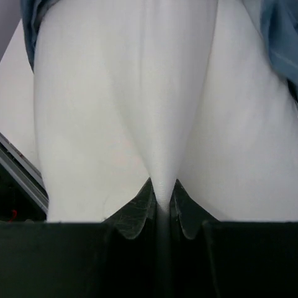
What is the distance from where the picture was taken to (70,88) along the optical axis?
0.239m

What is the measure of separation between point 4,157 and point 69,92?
389mm

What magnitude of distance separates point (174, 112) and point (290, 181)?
11.7 centimetres

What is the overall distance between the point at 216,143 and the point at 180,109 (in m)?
0.043

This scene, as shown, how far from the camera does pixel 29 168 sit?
0.506 m

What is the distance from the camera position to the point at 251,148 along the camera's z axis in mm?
208

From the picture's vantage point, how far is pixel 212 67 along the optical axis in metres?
0.221

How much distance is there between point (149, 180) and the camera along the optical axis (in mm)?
138

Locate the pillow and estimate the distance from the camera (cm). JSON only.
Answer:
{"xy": [91, 93], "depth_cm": 23.7}

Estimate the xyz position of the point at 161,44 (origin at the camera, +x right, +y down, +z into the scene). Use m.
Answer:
(0.011, -0.089, 0.207)

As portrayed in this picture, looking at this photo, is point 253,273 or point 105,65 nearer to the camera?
point 253,273

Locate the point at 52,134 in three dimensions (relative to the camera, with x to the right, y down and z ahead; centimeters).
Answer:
(-9.2, -1.4, 23.8)

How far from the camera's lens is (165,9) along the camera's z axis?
0.212m

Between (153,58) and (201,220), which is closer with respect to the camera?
(201,220)

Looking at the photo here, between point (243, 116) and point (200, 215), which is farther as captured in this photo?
point (243, 116)

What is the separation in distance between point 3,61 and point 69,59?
452mm

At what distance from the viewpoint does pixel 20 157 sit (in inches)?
20.56

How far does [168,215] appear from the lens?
10.2 centimetres
